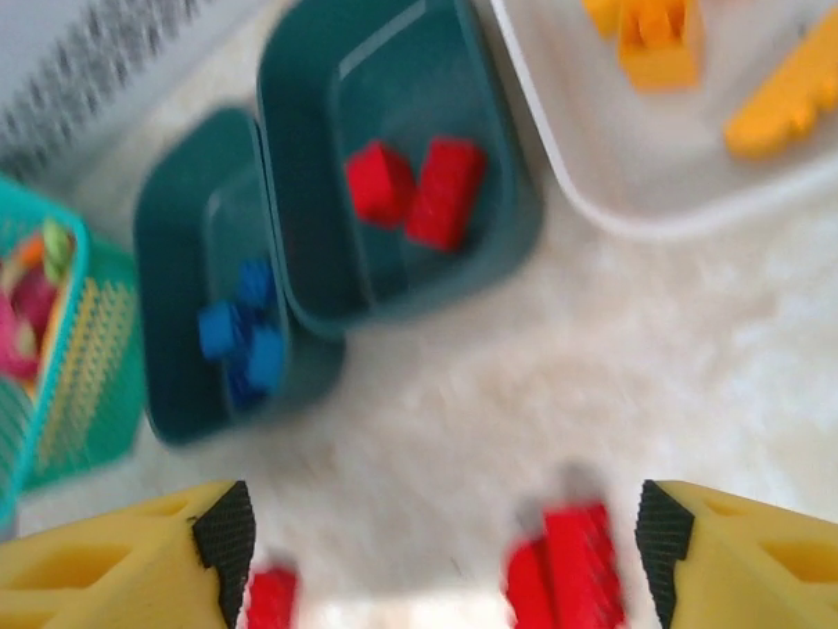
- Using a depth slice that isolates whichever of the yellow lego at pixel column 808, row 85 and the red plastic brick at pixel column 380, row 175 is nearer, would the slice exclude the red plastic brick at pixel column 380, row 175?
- Yes.
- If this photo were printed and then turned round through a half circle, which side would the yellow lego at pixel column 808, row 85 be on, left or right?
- Left.
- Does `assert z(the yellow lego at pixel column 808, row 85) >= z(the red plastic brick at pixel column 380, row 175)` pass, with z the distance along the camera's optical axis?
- No.
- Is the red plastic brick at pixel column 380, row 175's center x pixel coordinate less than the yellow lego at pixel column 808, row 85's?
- Yes.
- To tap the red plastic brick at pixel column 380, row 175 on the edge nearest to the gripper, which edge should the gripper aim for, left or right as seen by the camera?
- Right.
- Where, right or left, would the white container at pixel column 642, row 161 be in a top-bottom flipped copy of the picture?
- Right.
